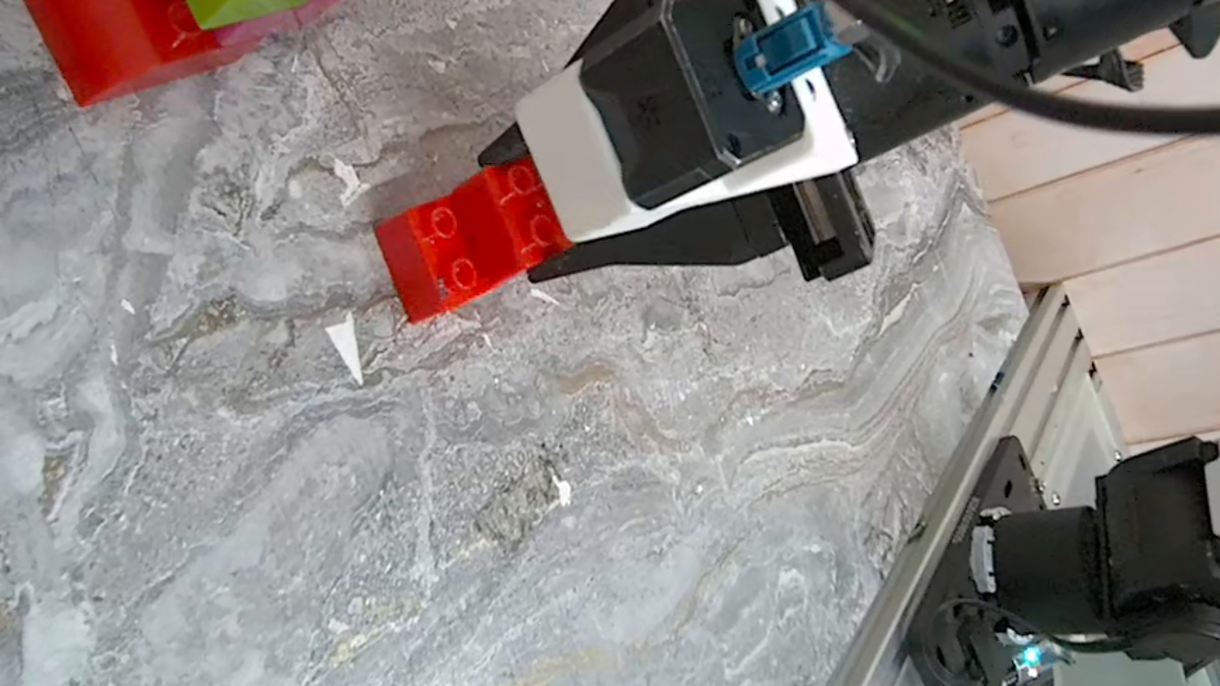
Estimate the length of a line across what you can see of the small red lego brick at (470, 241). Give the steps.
Actual size ≈ 2.9 cm
Edges: (447, 197), (494, 288)
Size in pixels = √((494 - 447)² + (288 - 197)²) = 102 px
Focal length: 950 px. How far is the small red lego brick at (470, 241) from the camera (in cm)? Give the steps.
Depth = focal length · actual size / size in pixels = 950 · 2.9 / 102 = 27.0 cm
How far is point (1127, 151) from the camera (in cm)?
71.9
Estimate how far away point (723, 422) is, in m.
0.40
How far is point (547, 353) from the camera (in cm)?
33.7
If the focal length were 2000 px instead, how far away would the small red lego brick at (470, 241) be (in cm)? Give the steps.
Depth = focal length · actual size / size in pixels = 2000 · 2.9 / 102 = 56.9 cm
